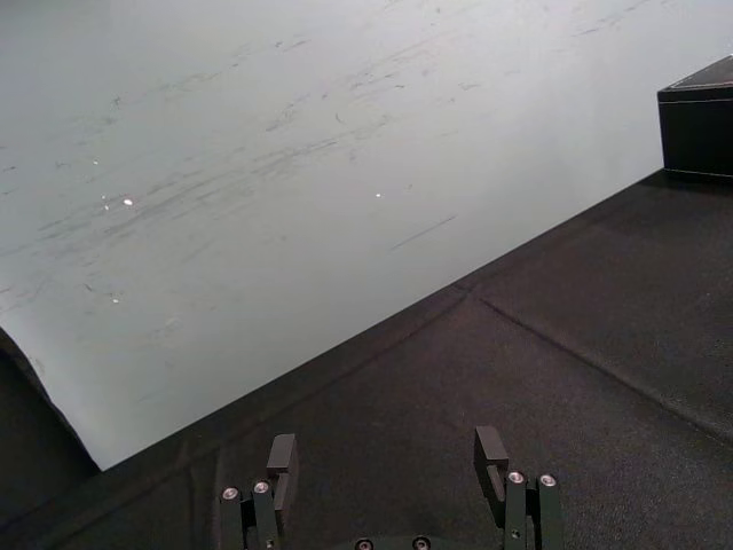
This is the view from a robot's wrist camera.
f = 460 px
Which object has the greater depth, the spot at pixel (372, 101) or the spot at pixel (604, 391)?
The spot at pixel (372, 101).

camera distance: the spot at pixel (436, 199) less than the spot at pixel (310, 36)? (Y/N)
N.

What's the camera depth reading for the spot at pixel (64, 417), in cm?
About 63cm.

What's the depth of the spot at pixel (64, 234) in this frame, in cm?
About 59cm.

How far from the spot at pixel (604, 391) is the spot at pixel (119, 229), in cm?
About 59cm.

